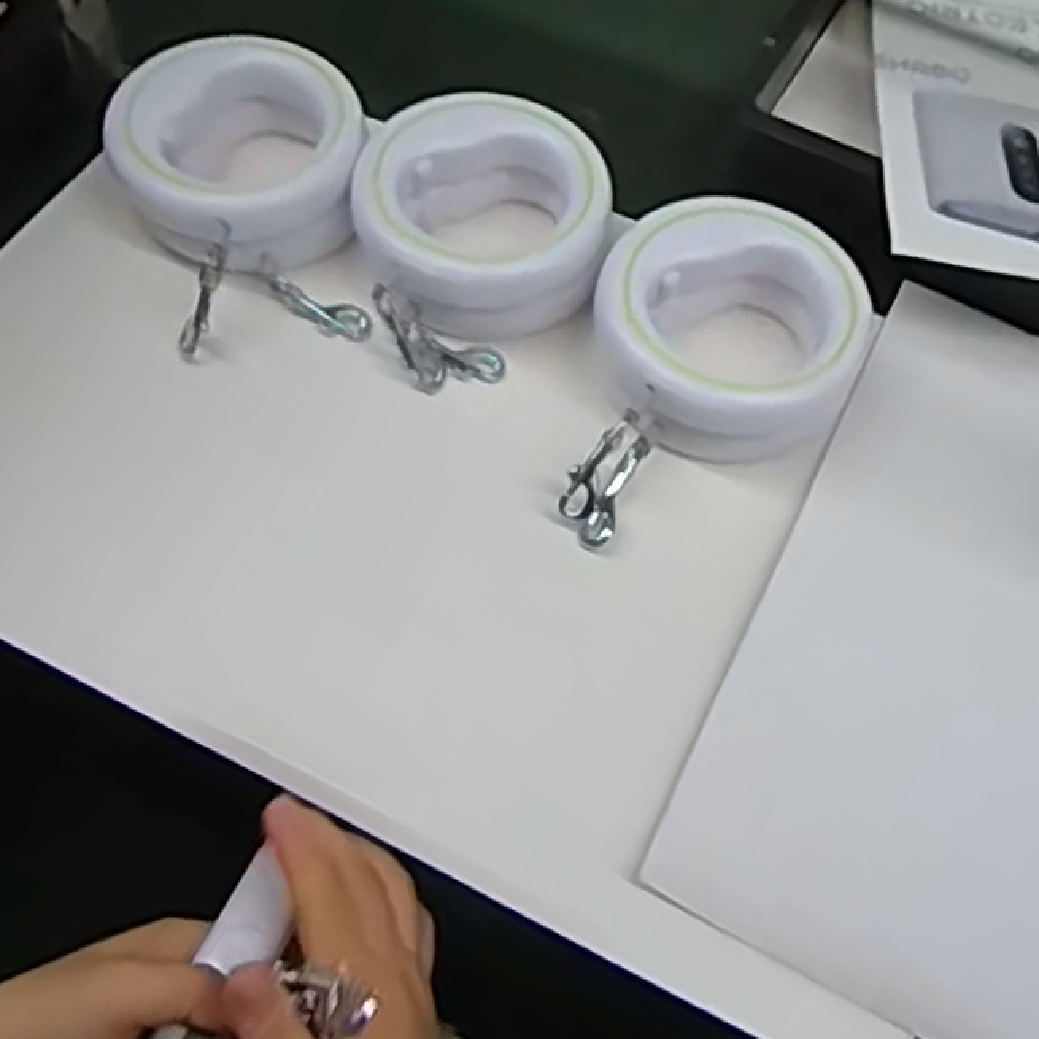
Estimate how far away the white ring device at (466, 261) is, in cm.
55.6
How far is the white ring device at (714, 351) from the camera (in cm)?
52.2
